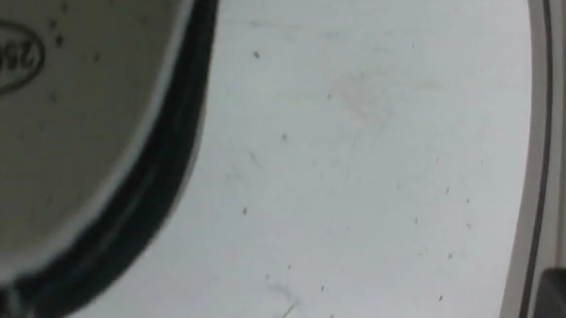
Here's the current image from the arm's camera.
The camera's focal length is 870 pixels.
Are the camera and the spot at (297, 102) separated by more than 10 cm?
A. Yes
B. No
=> A
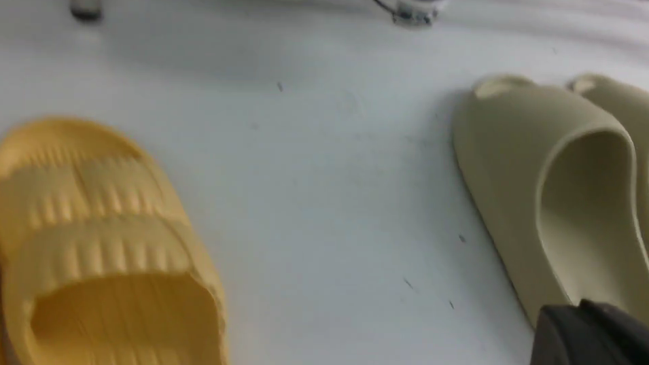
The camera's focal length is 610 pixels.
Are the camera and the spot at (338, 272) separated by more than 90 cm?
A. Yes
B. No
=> B
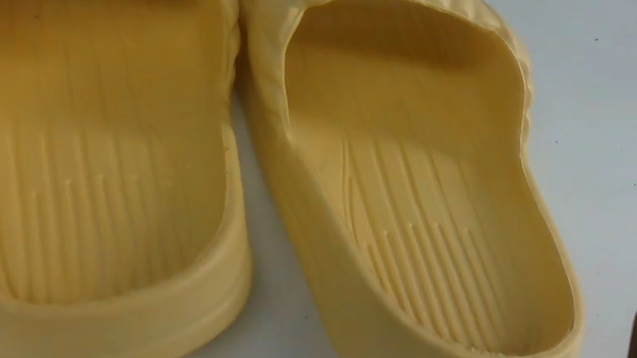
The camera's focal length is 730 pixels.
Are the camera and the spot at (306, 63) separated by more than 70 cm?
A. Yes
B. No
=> B
